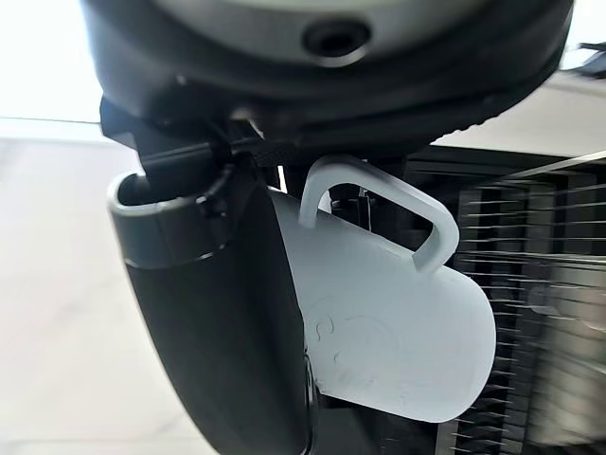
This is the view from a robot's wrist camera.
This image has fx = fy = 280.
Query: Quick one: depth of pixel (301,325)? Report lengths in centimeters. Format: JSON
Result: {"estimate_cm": 9.0}
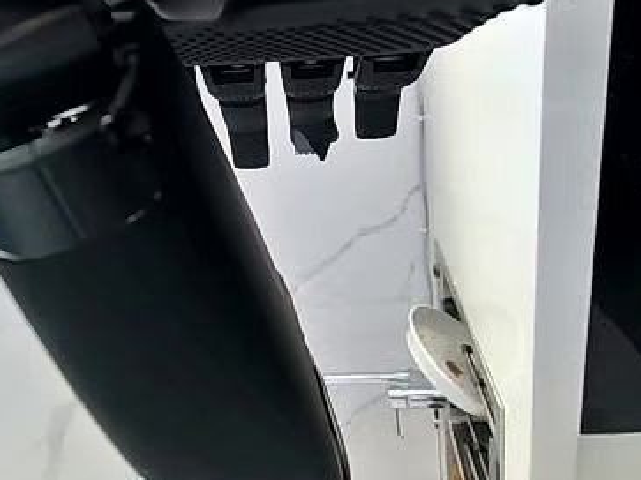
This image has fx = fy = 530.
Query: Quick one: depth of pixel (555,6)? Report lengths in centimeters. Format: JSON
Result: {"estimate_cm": 34.9}
